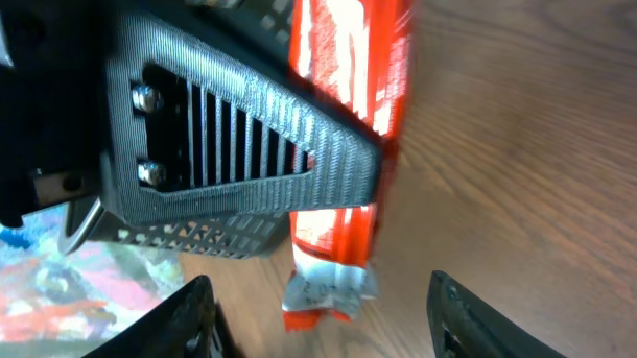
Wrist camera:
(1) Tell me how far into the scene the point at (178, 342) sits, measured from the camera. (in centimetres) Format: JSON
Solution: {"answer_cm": 7.3}
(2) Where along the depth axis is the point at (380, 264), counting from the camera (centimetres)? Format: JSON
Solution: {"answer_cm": 42.0}
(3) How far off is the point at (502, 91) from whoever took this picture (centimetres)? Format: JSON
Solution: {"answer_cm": 40.3}
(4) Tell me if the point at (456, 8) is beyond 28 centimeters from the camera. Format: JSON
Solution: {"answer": true}
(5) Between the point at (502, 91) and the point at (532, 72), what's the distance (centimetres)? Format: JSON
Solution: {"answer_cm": 3.5}
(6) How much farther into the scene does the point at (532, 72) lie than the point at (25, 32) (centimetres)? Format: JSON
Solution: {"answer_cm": 31.5}
